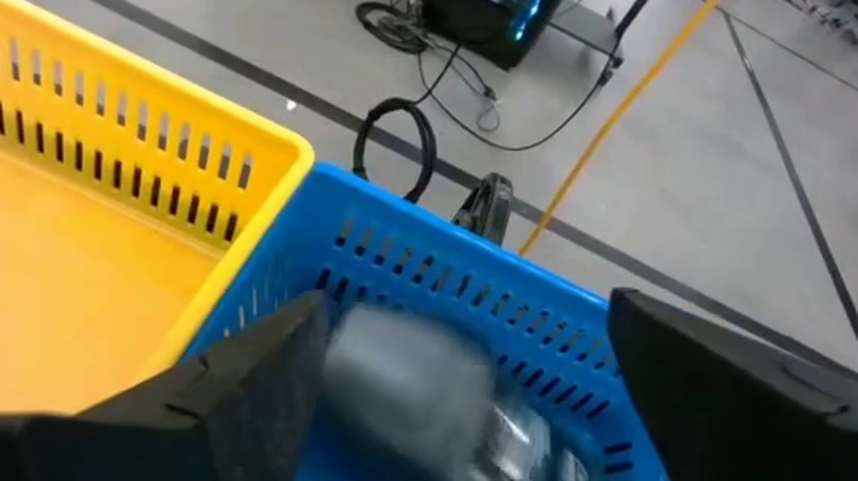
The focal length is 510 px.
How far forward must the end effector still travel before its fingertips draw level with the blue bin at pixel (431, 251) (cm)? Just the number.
5.3
